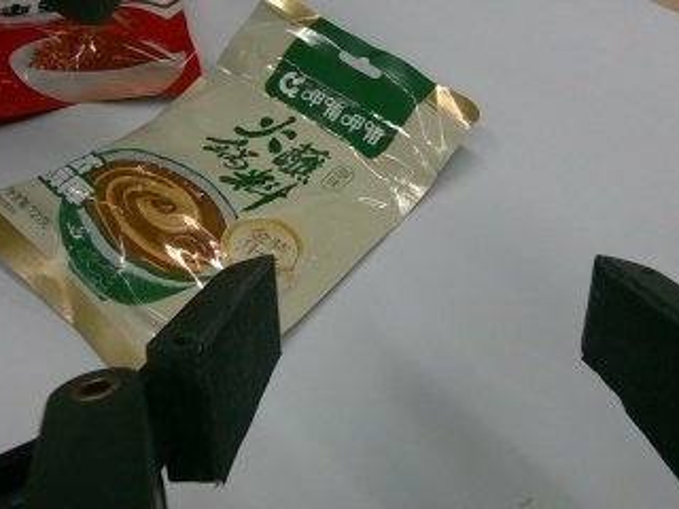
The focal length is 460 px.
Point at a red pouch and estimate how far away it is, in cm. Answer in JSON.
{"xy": [30, 62], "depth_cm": 20.7}
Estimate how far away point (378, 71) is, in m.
0.219
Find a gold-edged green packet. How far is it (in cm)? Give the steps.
Position in the image: (283, 164)
Edges: (63, 315), (413, 68)
Size in pixels = sqrt((413 - 63)^2 + (315 - 68)^2) = 428 px
Actual size: about 17.5 cm
Distance = focal length * actual size / size in pixels = 460 * 17.5 / 428 = 18.8 cm
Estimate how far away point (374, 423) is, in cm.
14.6
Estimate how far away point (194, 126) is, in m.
0.198
